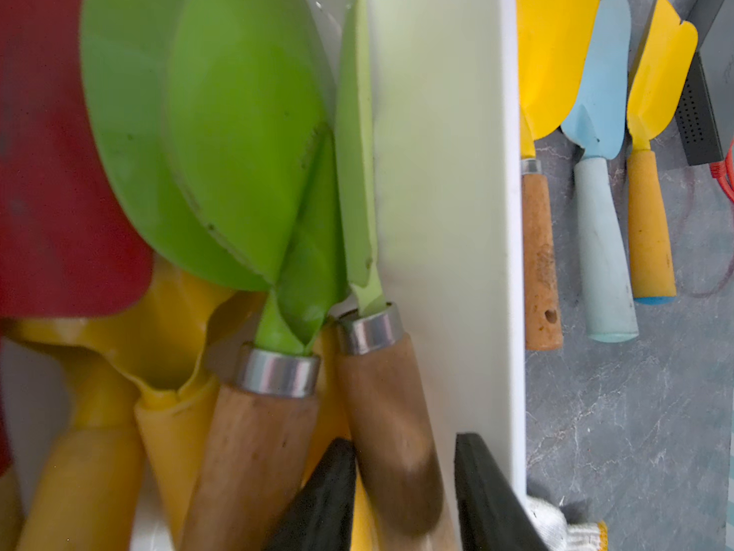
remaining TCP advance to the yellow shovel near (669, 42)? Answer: 22.3cm.
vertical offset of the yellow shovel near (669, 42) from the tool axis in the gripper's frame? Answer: Up 11.5cm.
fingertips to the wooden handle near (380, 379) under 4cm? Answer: Yes.
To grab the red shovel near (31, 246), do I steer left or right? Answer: Left.
